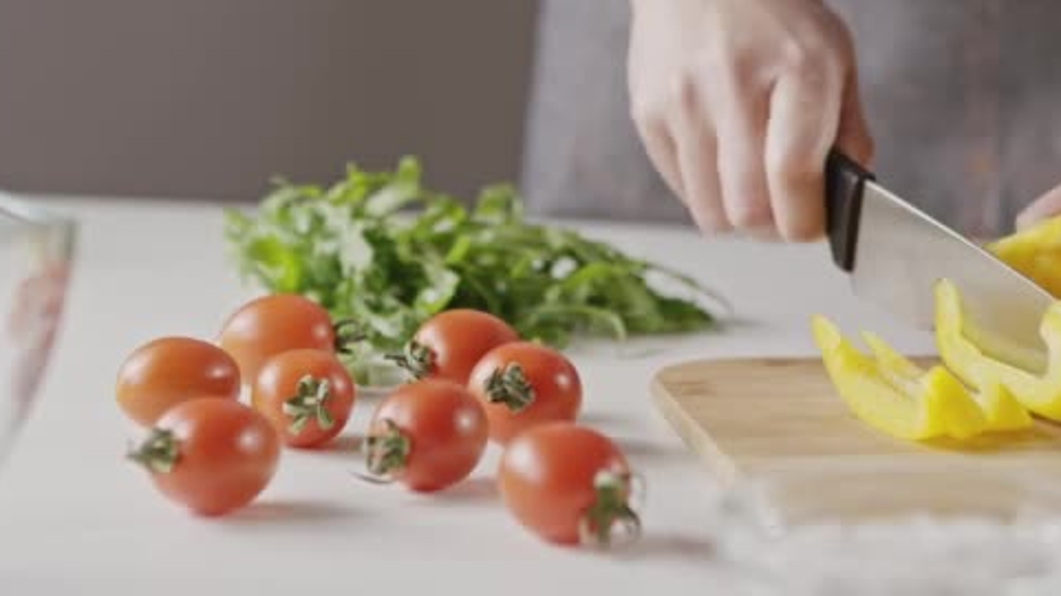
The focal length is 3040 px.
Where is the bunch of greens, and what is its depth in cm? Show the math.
Pixel: (448, 261)
Edges: (228, 221), (713, 318)
Size in the image = √((713 − 228)² + (318 − 221)²) = 495 px
Real size ≈ 17.3 cm
Distance = focal length × real size / size in the image = 3040 × 17.3 / 495 = 106.2 cm
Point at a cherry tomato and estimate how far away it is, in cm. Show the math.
Pixel: (210, 455)
Edges: (131, 455), (279, 453)
Size in the image = √((279 − 131)² + (455 − 453)²) = 148 px
Real size ≈ 3.9 cm
Distance = focal length × real size / size in the image = 3040 × 3.9 / 148 = 80.1 cm
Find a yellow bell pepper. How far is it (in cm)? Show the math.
Pixel: (912, 391)
Edges: (821, 354), (1024, 427)
Size in the image = √((1024 − 821)² + (427 − 354)²) = 216 px
Real size ≈ 6.3 cm
Distance = focal length × real size / size in the image = 3040 × 6.3 / 216 = 88.7 cm
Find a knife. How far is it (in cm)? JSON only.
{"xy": [940, 252], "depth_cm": 94.7}
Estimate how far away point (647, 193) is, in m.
1.369
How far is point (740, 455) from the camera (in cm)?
86.4
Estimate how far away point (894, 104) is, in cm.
132.8
